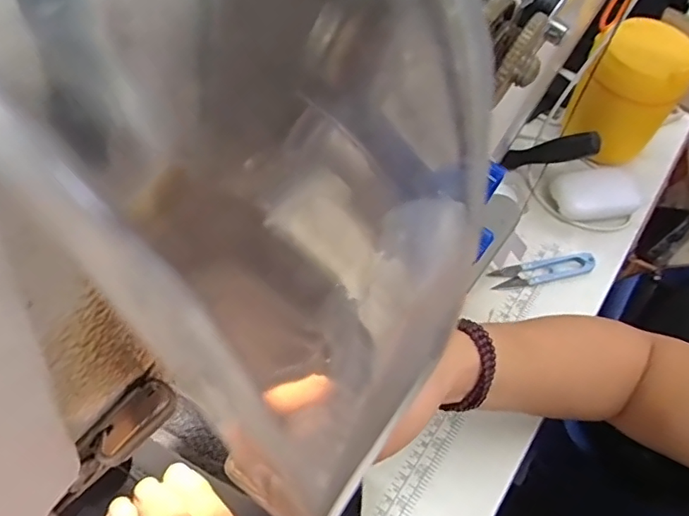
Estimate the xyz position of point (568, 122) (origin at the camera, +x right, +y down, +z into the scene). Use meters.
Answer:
(0.232, -0.140, 0.570)

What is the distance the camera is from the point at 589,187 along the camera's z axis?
542 mm

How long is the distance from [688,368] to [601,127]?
0.952 ft

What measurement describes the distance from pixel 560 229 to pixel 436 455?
25.8 centimetres

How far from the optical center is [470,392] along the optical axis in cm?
29.8

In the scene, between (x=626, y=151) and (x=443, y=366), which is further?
(x=626, y=151)

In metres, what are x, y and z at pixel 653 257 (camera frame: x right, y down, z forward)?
(0.326, 0.000, 0.580)

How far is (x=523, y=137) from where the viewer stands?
60.7 cm

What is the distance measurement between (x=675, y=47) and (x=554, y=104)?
0.154 m

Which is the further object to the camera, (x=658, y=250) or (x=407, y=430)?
(x=658, y=250)

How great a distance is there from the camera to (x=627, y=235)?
537mm

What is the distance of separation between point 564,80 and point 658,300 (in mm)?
275

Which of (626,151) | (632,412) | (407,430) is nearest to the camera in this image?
(407,430)

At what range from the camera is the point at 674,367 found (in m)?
0.357

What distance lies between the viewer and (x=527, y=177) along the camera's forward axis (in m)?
0.575

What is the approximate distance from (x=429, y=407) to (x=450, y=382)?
1.6 centimetres

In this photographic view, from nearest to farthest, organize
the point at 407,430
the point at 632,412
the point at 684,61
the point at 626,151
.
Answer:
the point at 407,430 → the point at 632,412 → the point at 684,61 → the point at 626,151

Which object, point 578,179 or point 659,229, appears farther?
point 659,229

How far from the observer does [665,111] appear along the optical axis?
51.5cm

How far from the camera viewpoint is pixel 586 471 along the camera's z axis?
0.536 m

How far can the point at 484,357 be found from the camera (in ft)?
0.932

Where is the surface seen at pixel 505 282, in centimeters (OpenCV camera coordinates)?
(14.8, 2.2, 50.9)

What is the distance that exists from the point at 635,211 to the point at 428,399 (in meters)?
0.384
